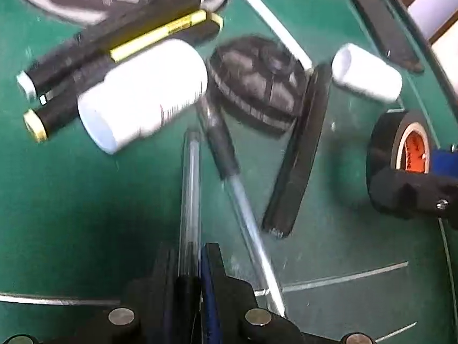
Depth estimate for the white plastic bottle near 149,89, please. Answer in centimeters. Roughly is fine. 15 cm
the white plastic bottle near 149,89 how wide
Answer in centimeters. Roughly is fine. 4 cm
